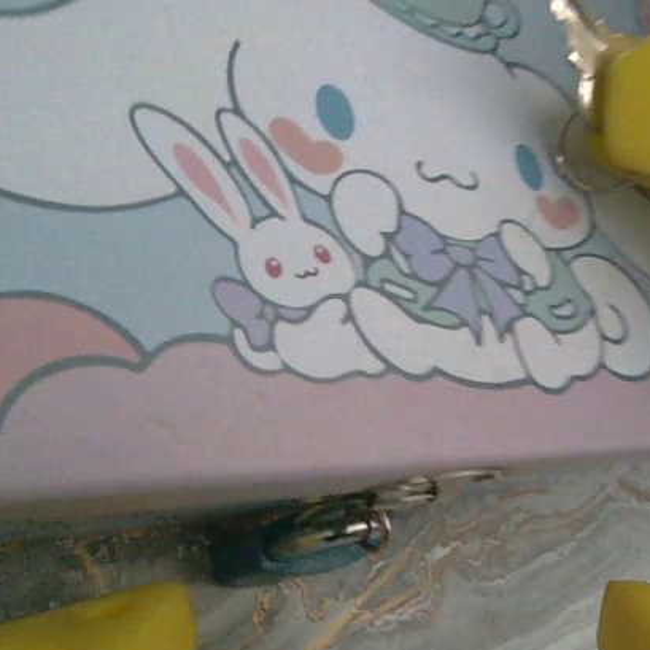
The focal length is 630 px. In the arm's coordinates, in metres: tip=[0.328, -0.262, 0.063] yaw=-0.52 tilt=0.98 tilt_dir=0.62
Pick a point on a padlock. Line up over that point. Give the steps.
Padlock: pixel (293, 545)
Spot straight below the gripper: (278, 627)
Error right in the picture ≈ -0.012 m, ignoring height (the point only appears right of the landing spot because of the viewpoint)
Error up in the picture ≈ 0.011 m
Picture right, in the arm's axes = (cos(yaw), sin(yaw)) = (cos(-0.52), sin(-0.52)) = (0.868, -0.497)
Picture up, in the arm's axes = (-sin(yaw), cos(yaw)) = (0.497, 0.868)
Move = error right × picture right + error up × picture up = -0.012 × (0.868, -0.497) + 0.011 × (0.497, 0.868) = (-0.005, 0.016) m
New position = tip + move = (0.328, -0.262) + (-0.005, 0.016) = (0.323, -0.246) m
Distance to move = √((-0.005)² + 0.016²) = 0.017 m
Lined up before the move (within 0.02 m)? 0.017 < 0.02, so yes
